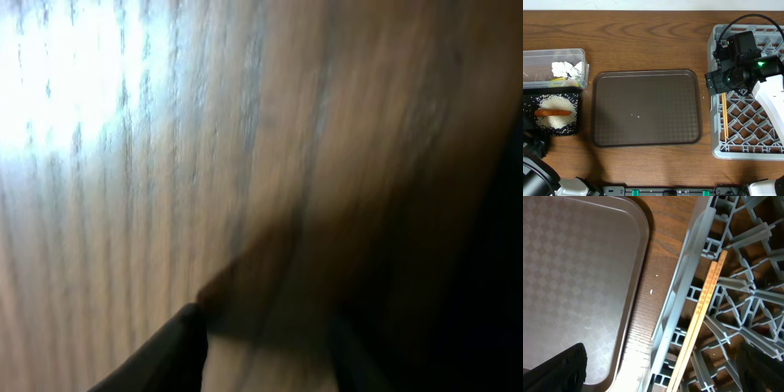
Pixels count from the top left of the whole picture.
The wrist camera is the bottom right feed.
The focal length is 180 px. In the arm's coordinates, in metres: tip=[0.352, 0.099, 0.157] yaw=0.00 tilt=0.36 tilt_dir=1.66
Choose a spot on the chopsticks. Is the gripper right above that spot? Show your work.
Chopsticks: pixel (706, 299)
Where the gripper would land: (660, 317)
Gap right in the image ≈ 0.058 m
Gap up in the image ≈ 0.017 m
Image right, in the arm's axes = (cos(yaw), sin(yaw)) = (cos(0.00), sin(0.00)) = (1.000, 0.000)
Image up, in the arm's axes = (-sin(yaw), cos(yaw)) = (0.000, 1.000)
Move = gap right · image right + gap up · image up = 0.058 · (1.000, 0.000) + 0.017 · (0.000, 1.000) = (0.058, 0.017) m
New position = tip + move = (0.352, 0.099) + (0.058, 0.017) = (0.410, 0.116) m
Distance to move = √(0.058² + 0.017²) = 0.060 m
Lined up (within 0.02 m)? 0.060 ≥ 0.02, so no
